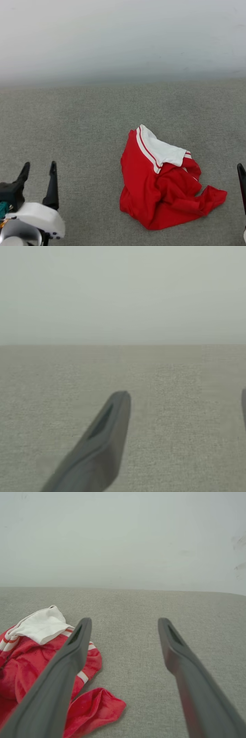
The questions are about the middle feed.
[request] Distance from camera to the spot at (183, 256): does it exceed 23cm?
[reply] yep
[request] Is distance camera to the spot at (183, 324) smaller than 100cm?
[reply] yep
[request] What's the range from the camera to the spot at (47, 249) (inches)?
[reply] 22.9in
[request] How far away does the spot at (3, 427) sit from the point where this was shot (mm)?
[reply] 310mm
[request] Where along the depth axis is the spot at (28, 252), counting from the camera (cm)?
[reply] 58.9cm
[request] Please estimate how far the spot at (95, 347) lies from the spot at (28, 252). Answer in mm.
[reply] 259mm
